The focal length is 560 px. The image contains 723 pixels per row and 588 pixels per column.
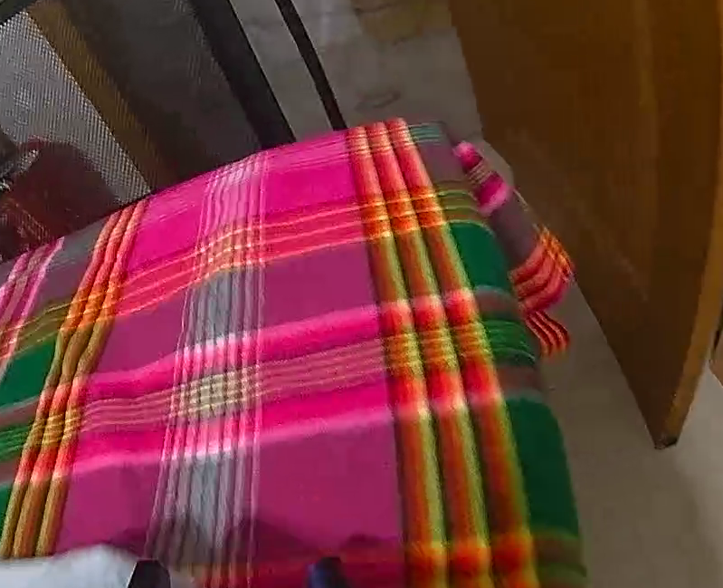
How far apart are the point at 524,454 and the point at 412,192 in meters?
0.120

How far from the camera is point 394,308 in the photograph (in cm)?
17.5

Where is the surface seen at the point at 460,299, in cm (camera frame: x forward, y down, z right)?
(17.2, 0.1, 3.1)

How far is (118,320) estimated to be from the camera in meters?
0.213

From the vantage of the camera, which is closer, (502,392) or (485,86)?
(502,392)

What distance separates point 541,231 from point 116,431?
267mm

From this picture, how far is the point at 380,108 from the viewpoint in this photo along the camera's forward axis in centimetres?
148.5

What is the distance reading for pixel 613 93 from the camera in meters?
0.662

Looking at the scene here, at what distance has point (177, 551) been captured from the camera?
5.14 inches

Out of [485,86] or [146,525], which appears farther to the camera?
[485,86]

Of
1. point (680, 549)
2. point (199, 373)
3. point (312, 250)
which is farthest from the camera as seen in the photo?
point (680, 549)

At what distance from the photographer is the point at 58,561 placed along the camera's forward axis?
128 millimetres

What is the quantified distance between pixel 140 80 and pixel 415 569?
518 millimetres

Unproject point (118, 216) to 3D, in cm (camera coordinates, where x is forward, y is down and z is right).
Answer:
(28.9, -4.8, -13.2)

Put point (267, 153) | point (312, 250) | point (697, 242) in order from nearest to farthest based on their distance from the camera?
point (312, 250)
point (267, 153)
point (697, 242)

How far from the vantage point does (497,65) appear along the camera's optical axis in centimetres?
116.4

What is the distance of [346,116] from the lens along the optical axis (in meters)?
1.474

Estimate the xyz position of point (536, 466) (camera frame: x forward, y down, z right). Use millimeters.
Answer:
(127, 39, 44)

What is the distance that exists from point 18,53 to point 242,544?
1.784ft

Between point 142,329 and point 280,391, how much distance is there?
0.247 ft

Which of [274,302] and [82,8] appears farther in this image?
[82,8]

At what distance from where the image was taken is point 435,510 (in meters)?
0.124

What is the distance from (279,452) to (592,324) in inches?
39.41
